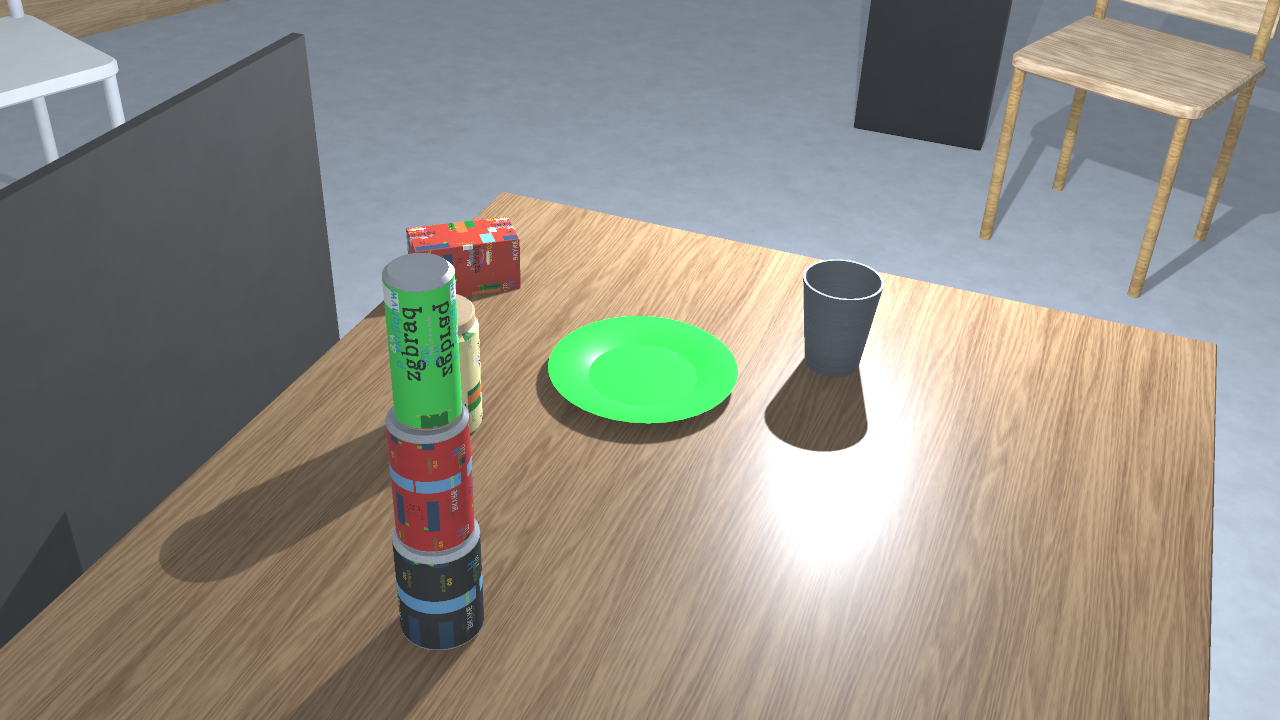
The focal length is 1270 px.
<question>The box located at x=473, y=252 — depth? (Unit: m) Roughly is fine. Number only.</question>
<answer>1.6</answer>
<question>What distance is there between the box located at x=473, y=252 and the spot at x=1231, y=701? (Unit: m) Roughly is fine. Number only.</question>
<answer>1.3</answer>
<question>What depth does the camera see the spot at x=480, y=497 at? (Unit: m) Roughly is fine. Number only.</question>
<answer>1.3</answer>
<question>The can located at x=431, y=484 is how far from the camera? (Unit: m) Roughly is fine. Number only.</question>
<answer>1.0</answer>
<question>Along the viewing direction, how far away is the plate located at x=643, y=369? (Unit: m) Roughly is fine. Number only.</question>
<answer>1.5</answer>
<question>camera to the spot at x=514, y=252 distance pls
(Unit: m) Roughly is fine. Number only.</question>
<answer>1.6</answer>
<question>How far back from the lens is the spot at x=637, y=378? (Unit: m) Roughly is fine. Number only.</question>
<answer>1.5</answer>
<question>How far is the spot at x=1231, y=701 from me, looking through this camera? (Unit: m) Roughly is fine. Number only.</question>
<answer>1.9</answer>
